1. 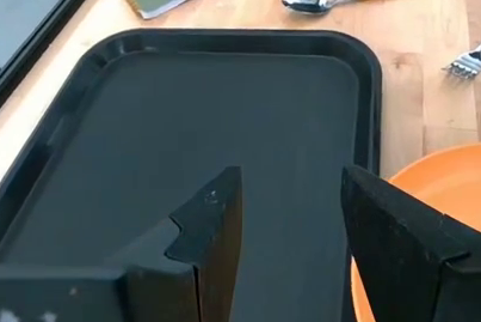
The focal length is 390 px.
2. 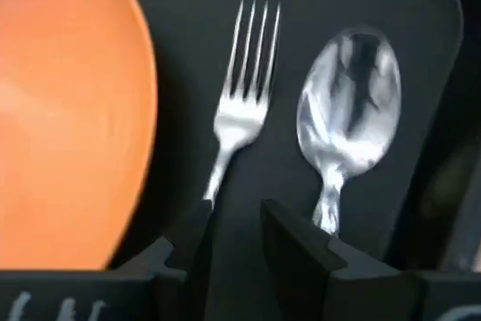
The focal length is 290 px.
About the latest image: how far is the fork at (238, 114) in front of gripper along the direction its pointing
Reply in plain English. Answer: 55 mm forward.
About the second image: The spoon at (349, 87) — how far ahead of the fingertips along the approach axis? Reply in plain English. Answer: 45 mm or so.
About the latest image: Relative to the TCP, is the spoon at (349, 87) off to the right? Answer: Yes
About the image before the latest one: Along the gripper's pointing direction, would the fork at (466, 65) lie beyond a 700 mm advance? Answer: No
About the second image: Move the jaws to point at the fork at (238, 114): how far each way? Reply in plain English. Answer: Move 6 mm right and 25 mm up.
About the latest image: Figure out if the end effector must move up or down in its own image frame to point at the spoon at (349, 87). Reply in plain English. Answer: Up, in its own frame.
